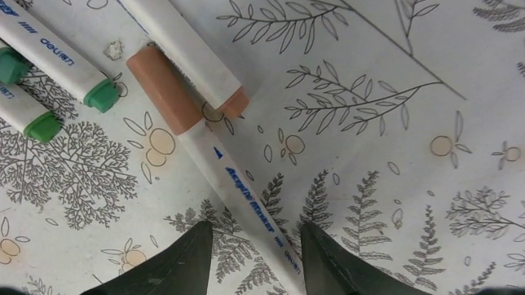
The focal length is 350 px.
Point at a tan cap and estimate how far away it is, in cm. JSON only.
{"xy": [147, 63], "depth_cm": 12.1}
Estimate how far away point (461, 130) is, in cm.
13.1
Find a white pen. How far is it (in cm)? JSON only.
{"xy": [4, 24], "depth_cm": 11.6}
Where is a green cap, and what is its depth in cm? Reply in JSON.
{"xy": [103, 96], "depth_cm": 12.5}
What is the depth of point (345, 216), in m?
0.149
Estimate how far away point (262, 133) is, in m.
0.136
